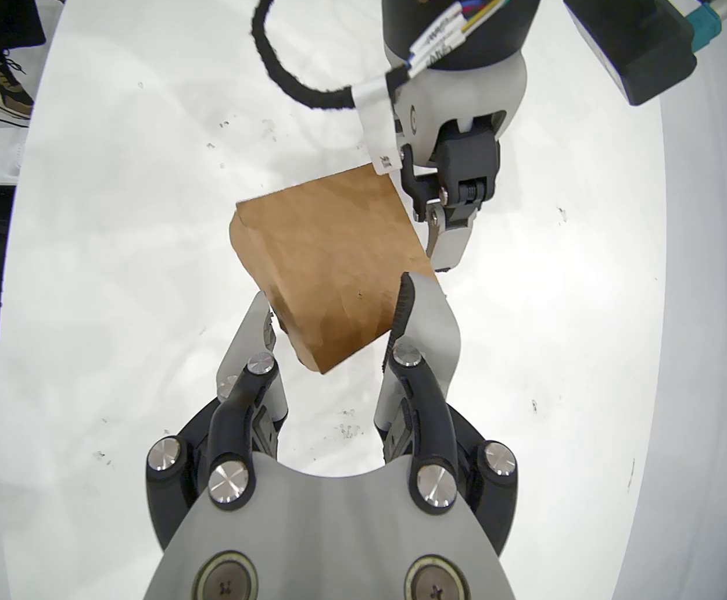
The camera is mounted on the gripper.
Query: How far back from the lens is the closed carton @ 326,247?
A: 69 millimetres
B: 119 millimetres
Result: B
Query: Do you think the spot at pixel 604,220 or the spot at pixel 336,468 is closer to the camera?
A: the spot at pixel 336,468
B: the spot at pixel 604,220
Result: A
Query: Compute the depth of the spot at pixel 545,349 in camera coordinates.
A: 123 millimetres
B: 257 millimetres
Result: B
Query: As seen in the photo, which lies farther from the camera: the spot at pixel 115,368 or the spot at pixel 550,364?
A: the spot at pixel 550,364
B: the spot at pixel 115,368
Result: A
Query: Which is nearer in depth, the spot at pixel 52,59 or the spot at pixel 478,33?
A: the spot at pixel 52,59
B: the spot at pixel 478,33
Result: B
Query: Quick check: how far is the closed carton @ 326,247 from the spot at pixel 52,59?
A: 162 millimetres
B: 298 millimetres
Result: B
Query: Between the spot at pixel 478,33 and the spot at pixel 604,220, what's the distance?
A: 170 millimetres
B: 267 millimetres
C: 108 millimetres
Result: B
